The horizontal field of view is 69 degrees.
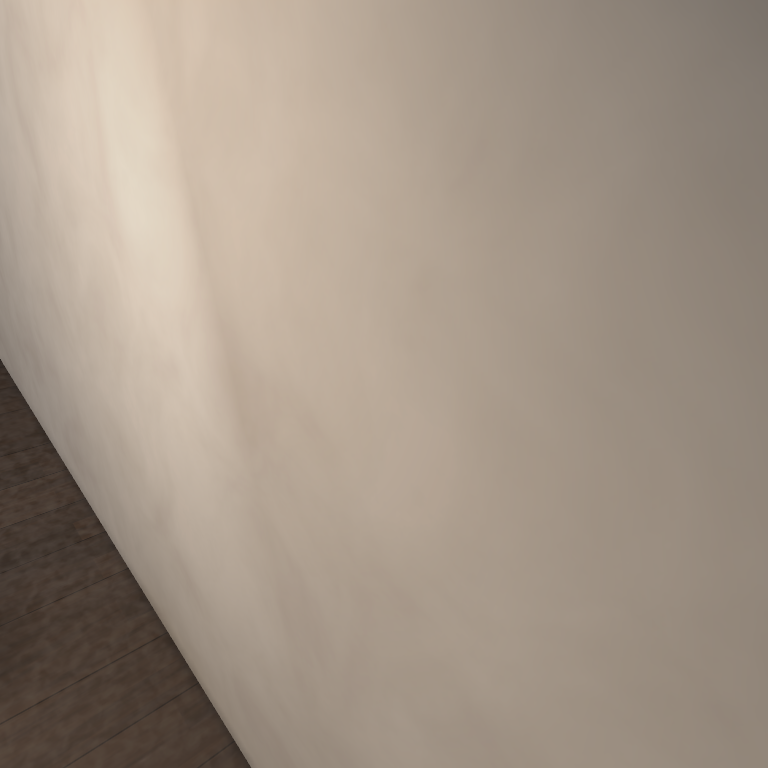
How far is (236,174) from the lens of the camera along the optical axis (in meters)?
0.95

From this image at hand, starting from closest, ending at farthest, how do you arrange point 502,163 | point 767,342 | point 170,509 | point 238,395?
point 767,342, point 502,163, point 238,395, point 170,509

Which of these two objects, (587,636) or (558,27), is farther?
(587,636)

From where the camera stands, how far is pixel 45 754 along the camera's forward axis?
168.1 cm

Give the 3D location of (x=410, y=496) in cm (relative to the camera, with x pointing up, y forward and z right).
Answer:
(-16.7, 82.8, 3.9)

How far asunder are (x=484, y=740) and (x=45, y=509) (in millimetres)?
2307

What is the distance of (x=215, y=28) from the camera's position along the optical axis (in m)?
0.89

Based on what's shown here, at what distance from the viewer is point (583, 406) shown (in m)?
0.58

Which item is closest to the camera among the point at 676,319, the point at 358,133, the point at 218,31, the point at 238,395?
the point at 676,319

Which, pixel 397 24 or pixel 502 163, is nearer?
pixel 502 163

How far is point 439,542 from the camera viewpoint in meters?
0.81

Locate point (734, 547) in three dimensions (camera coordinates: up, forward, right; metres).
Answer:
(-0.148, 0.506, 0.318)

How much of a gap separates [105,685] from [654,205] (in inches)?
85.15

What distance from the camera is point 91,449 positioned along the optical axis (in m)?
2.23

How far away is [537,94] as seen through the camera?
1.751ft

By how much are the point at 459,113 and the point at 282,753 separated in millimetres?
1611

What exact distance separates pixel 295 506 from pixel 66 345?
1.49m

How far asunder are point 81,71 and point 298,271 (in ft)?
3.05

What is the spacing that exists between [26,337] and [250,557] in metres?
1.99

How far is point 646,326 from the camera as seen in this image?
1.685 feet

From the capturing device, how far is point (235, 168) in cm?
95.1

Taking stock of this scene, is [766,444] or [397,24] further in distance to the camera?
[397,24]

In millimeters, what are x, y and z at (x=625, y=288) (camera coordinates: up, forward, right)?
(89, 519, 225)
